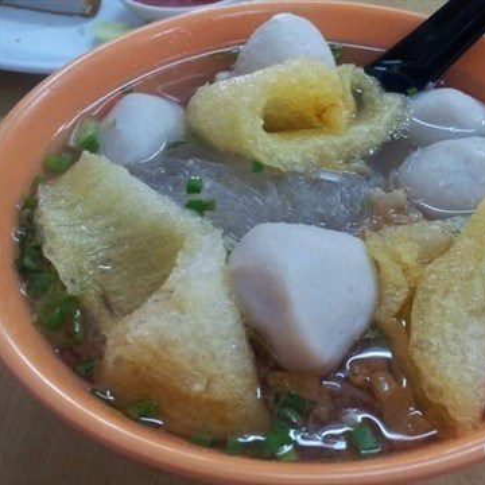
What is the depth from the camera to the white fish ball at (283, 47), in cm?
21.9
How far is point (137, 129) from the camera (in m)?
0.211
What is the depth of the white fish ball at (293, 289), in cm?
16.0
